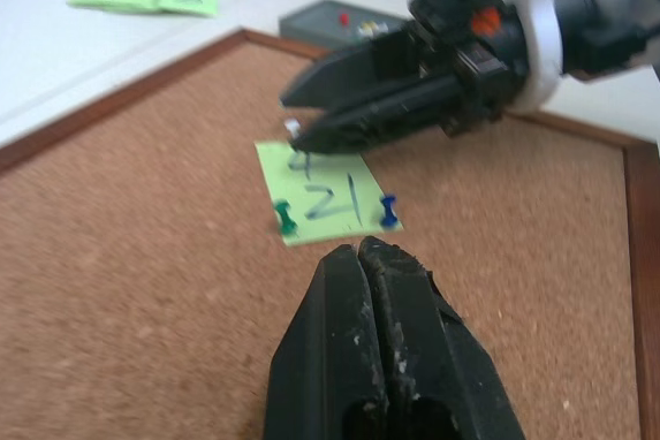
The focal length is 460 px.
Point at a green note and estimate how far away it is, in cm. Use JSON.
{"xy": [332, 192], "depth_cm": 20.8}
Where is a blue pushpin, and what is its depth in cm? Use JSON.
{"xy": [388, 221], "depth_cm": 19.1}
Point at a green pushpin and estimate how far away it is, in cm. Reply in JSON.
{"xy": [289, 225], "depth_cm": 18.3}
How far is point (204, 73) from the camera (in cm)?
29.1
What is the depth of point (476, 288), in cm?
17.2
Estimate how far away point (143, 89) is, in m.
0.263
